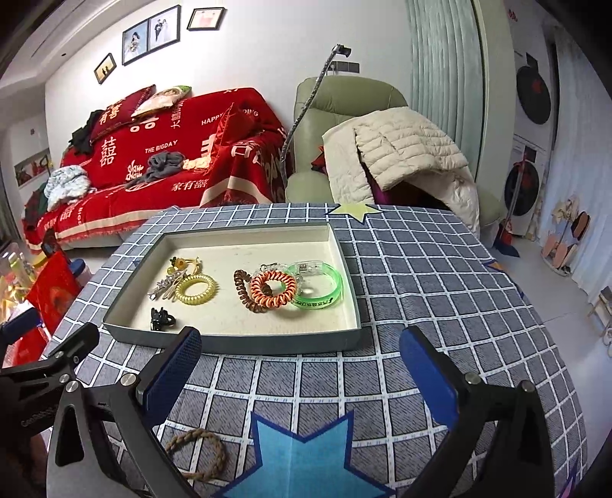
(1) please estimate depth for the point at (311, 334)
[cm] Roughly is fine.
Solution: 20
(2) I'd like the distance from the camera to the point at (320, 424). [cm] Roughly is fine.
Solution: 16
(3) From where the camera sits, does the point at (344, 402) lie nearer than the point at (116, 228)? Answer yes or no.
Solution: yes
